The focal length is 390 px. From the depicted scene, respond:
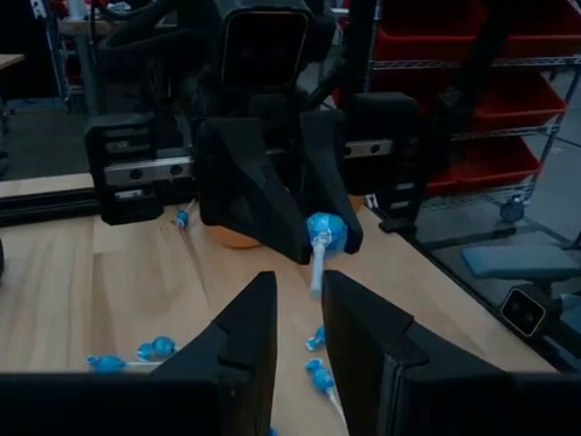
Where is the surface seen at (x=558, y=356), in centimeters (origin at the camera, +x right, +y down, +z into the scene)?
(29.2, 15.2, 44.9)

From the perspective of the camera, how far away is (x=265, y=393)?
0.075 metres

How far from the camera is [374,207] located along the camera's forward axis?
73.5 centimetres

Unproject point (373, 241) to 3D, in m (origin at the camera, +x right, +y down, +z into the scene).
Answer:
(0.130, 0.038, 0.638)

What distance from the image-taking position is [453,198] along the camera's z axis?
7.466 feet

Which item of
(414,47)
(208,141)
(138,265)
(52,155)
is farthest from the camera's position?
(52,155)

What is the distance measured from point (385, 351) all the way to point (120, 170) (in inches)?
6.54

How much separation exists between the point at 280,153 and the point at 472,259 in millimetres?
844

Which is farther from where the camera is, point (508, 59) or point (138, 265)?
point (508, 59)

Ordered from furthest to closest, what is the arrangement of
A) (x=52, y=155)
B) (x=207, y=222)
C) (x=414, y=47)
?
(x=52, y=155) > (x=414, y=47) > (x=207, y=222)

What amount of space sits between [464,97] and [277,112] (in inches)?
29.11

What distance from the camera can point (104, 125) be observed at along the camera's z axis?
0.181m

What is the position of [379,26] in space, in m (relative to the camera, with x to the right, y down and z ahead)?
(0.338, -0.737, 1.536)

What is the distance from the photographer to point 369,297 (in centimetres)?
8.7

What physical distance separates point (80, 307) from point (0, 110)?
3471mm

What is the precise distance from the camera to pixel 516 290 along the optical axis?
0.475 metres

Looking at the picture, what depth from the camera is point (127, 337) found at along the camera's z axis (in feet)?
1.397

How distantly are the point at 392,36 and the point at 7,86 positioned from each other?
329.7cm

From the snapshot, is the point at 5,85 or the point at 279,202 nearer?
the point at 279,202

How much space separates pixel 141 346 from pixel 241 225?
28.5 centimetres

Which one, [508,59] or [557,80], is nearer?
[508,59]

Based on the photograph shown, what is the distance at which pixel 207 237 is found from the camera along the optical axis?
611mm

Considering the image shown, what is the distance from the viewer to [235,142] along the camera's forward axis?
0.184 metres
